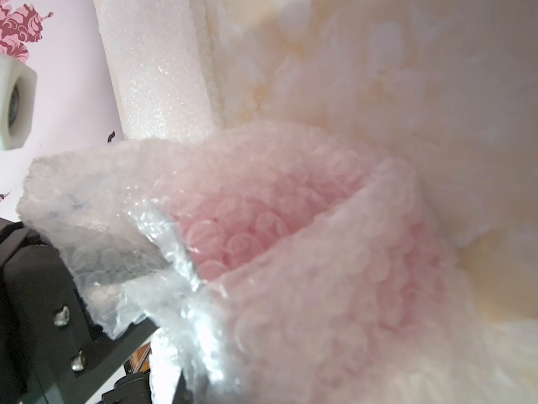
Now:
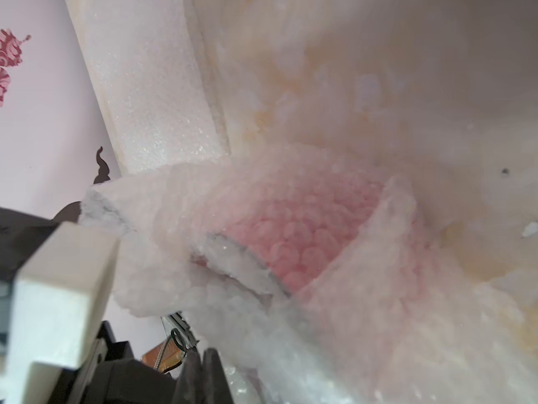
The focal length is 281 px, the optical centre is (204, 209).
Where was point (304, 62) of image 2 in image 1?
[310, 16]
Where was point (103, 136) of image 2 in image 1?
[115, 120]
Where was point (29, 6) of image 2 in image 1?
out of view
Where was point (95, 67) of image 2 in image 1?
[110, 46]
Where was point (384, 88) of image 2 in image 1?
[408, 40]
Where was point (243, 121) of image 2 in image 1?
[240, 97]
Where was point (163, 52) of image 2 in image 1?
[166, 22]
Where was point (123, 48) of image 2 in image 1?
[133, 22]
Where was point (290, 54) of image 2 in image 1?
[294, 8]
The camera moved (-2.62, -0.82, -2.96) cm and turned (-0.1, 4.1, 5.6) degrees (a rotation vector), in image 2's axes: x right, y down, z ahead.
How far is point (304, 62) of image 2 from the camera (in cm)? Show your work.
Same point in image 1: (310, 16)
Lens distortion: small, but non-square pixels can throw off triangulation
Depth ≈ 16.0 cm
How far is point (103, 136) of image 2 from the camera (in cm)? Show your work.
Same point in image 1: (115, 120)
Lens distortion: small, but non-square pixels can throw off triangulation
Depth ≈ 63.4 cm
